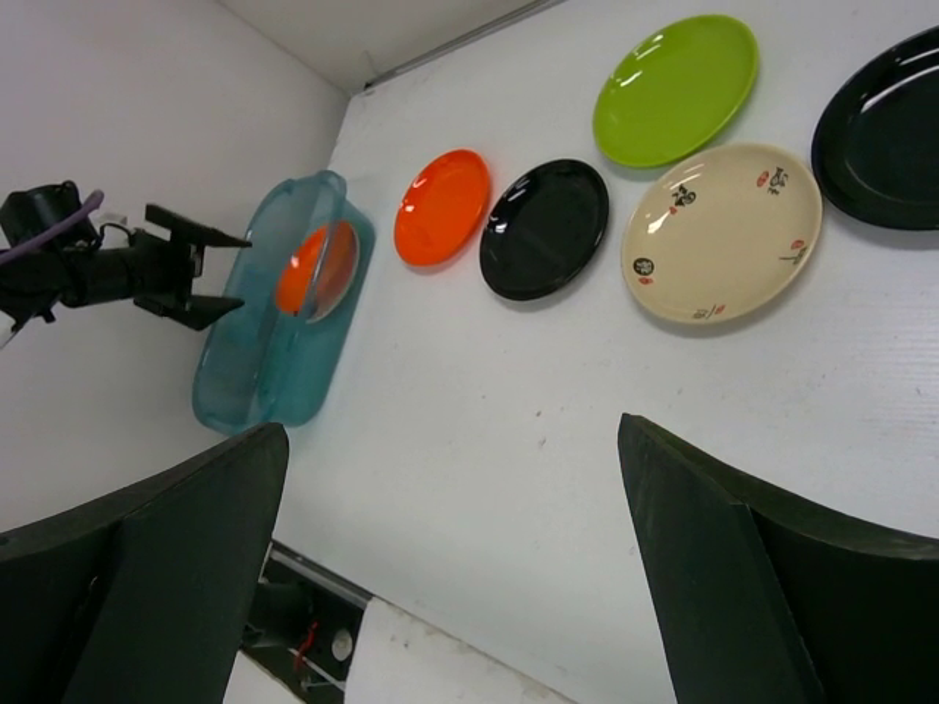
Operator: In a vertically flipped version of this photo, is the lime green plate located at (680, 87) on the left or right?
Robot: Right.
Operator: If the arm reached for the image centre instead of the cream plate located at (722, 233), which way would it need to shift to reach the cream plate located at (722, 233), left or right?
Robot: Right.
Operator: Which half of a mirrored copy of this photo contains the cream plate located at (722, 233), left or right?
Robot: Left.
